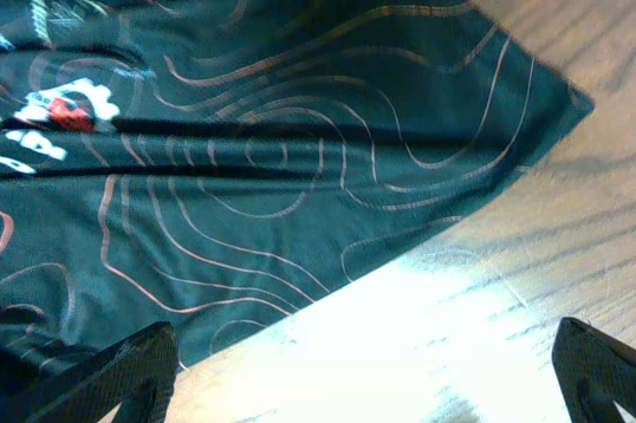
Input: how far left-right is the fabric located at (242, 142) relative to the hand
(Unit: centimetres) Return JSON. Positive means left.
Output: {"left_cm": 6.4}
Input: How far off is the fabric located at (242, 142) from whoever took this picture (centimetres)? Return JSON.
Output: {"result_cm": 20.4}
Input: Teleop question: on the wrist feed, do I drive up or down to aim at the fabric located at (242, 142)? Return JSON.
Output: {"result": "up"}
